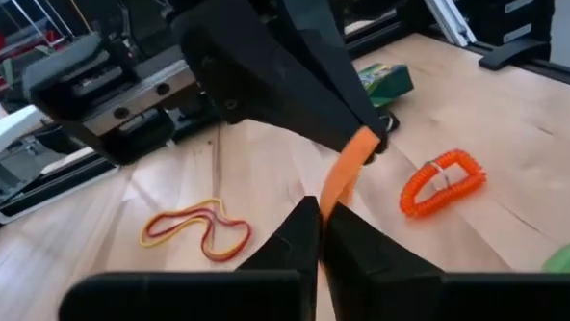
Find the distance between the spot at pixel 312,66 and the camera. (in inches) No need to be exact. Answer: Around 4 inches
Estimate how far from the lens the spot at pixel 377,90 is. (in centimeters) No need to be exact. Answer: Around 31 centimeters
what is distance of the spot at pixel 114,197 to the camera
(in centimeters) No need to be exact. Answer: Around 43 centimeters
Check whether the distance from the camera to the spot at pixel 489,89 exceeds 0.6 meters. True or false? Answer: False
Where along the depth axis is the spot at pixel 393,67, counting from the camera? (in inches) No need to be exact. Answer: Around 13 inches
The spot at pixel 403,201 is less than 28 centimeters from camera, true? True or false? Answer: True
